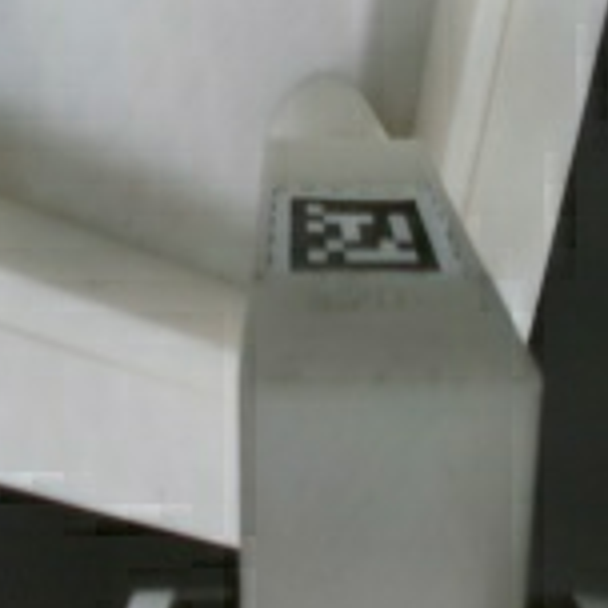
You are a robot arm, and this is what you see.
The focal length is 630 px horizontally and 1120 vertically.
further back: the point at (570, 370) or the point at (102, 50) = point at (570, 370)
estimated depth of the point at (6, 14) (inches) = 6
the point at (390, 30) depth value (inches) = 6
the point at (214, 126) camera distance (inches) = 6
the point at (390, 30) to the point at (54, 222) straight line (inches) = 3
